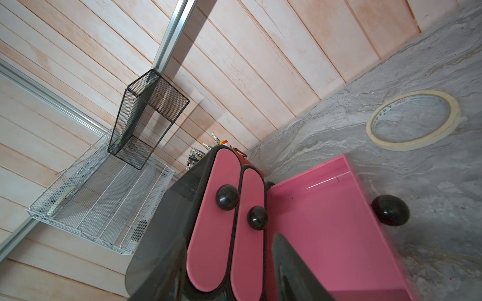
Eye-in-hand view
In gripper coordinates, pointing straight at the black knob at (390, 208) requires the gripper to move down.
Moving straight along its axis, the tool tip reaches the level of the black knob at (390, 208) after 7.1 centimeters.
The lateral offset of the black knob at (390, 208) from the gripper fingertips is 16.8 centimeters to the right.
